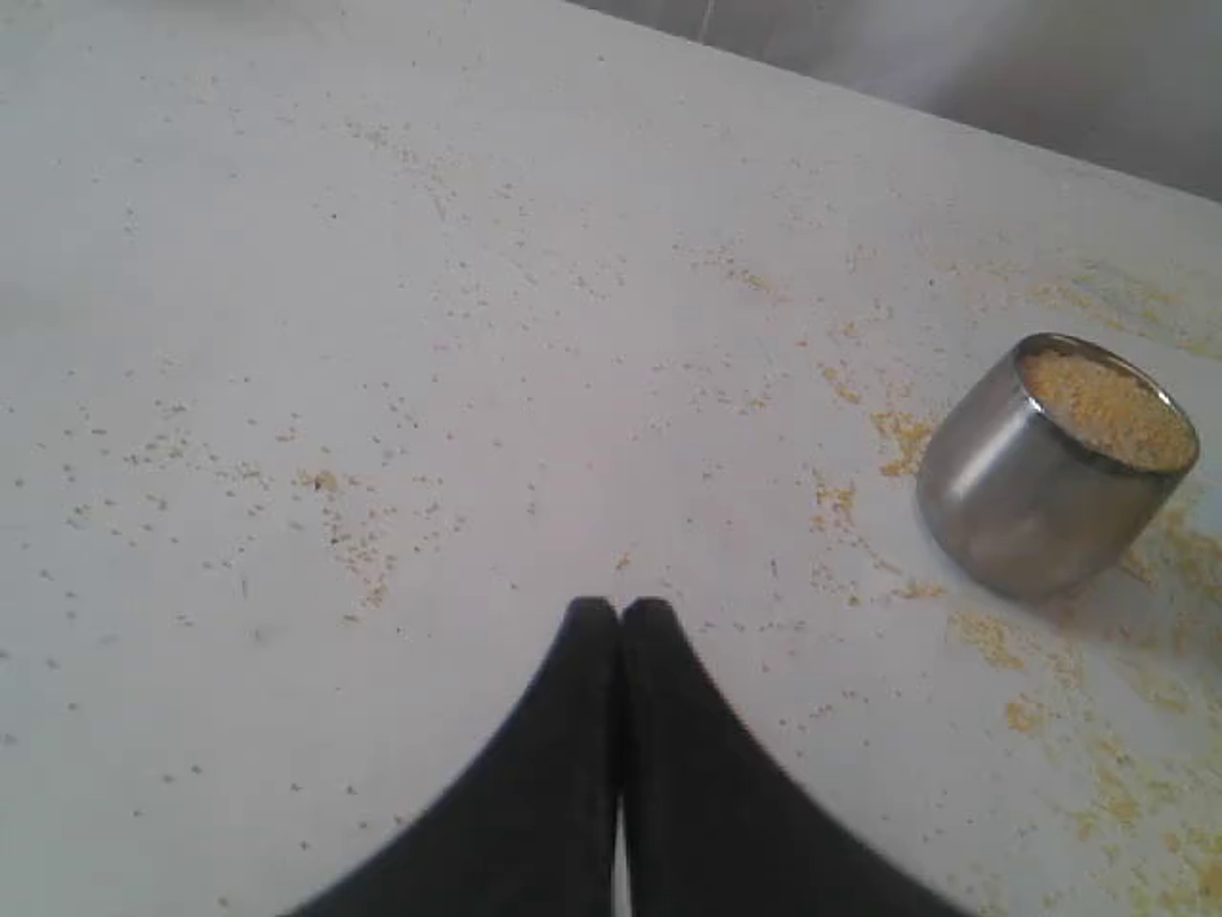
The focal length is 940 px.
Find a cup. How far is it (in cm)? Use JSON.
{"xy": [1054, 488], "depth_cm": 30.5}
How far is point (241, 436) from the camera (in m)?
0.30
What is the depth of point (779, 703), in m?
0.28
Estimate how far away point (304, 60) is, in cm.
51.6
